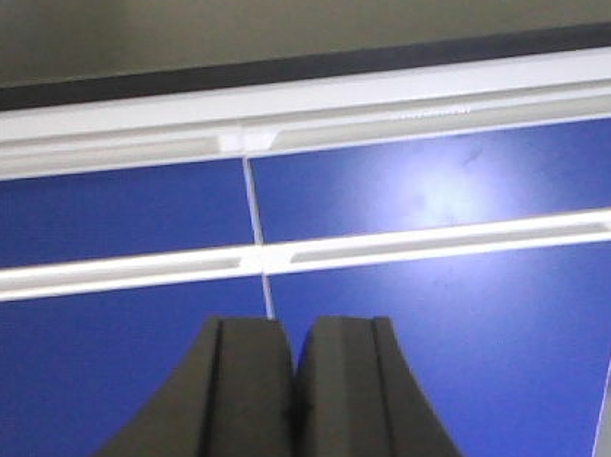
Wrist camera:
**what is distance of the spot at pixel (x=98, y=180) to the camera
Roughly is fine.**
That's 65 centimetres.

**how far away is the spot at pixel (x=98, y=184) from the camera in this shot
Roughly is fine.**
65 centimetres.

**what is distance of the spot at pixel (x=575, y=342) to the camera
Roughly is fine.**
About 80 centimetres from the camera.

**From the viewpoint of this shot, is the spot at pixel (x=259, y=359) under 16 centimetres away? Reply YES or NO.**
YES

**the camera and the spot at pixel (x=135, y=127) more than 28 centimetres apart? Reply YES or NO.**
YES

